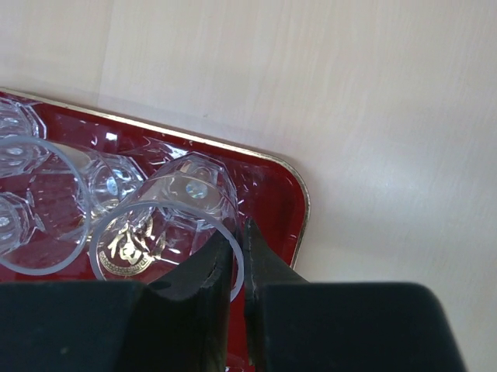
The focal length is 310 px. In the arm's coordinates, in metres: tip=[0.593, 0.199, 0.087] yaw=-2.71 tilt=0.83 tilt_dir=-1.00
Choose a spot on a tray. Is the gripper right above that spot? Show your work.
Tray: at (276, 198)
Spot straight below the gripper: (253, 215)
Offset right in the image ~ 0.016 m
Offset up in the image ~ 0.011 m
Image right, in the arm's axes = (cos(yaw), sin(yaw)) = (cos(-2.71), sin(-2.71)) = (-0.908, -0.418)
Image up, in the arm's axes = (-sin(yaw), cos(yaw)) = (0.418, -0.908)
Move = offset right * image right + offset up * image up = 0.016 * (-0.908, -0.418) + 0.011 * (0.418, -0.908) = (-0.010, -0.017) m
Target = tip + move = (0.593, 0.199) + (-0.010, -0.017) = (0.583, 0.182) m
Length of the move = sqrt((-0.010)**2 + (-0.017)**2) = 0.01972 m
Lined up (within 0.02 m)? 0.01972 < 0.02, so yes
